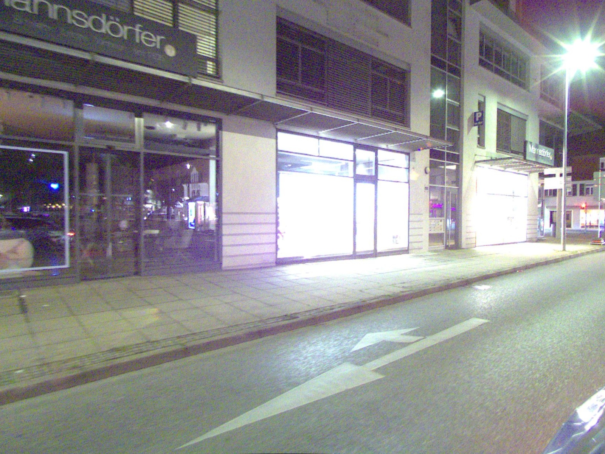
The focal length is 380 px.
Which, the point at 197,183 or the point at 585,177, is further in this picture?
the point at 585,177

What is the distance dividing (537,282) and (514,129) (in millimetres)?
13865

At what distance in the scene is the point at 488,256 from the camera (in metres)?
13.2

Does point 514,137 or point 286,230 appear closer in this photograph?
point 286,230

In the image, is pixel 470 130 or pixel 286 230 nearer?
pixel 286 230

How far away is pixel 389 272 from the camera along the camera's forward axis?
9.25 meters

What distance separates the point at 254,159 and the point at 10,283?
5526mm

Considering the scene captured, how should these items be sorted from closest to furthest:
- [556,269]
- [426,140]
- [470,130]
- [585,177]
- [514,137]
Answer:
1. [556,269]
2. [426,140]
3. [470,130]
4. [514,137]
5. [585,177]

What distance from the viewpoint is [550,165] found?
1905 centimetres

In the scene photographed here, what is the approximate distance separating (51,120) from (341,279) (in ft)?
25.5

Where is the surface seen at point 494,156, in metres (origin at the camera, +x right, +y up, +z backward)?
(9.04, 3.20, -18.06)

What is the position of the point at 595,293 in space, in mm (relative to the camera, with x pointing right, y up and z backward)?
(5798, -1258, -7713)

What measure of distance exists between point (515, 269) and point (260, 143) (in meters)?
7.85

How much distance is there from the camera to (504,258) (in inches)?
497

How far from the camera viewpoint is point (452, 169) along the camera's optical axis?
1677 cm

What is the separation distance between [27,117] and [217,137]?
453 cm

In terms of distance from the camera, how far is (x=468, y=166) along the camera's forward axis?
16.5 metres

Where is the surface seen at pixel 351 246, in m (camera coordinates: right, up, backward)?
(1.54, -0.60, -11.91)

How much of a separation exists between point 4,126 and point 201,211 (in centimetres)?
543

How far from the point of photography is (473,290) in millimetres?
7867

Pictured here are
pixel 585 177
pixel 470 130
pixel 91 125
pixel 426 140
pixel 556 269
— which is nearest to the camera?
pixel 91 125

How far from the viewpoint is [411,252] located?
13.8 meters

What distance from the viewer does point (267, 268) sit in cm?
923
